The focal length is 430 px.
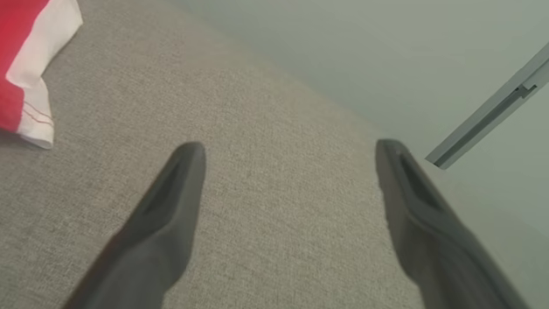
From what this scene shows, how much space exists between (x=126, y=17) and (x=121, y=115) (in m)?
0.140

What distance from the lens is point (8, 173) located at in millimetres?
219

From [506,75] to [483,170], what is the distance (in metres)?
0.243

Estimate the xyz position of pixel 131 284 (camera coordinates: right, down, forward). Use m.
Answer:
(-0.023, 0.021, 0.072)

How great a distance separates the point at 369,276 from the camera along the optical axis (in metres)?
0.316

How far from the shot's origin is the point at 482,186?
983mm

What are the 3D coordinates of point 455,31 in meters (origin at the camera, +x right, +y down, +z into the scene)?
(0.337, -0.227, 0.764)

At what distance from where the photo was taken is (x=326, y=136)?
434 mm

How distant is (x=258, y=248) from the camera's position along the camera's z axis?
27.6 centimetres

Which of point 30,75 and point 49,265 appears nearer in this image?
point 49,265

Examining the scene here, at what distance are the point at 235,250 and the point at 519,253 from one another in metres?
0.419

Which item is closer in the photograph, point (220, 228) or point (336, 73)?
point (220, 228)

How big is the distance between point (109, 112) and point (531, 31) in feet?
2.546

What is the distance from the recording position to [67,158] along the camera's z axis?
9.51 inches

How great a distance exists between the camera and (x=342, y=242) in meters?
0.325

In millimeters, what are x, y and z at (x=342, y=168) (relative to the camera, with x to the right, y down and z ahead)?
(63, 13, 400)

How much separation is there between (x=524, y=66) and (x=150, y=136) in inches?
30.71

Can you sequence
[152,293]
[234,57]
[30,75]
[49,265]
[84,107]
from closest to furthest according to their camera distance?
[152,293] → [49,265] → [30,75] → [84,107] → [234,57]

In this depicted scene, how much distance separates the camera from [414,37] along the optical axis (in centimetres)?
77.5

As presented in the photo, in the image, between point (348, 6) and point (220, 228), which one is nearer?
point (220, 228)

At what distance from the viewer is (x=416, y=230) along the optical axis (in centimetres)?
7.8

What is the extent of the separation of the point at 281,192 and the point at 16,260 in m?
0.175

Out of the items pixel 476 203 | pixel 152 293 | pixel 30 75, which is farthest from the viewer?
pixel 476 203
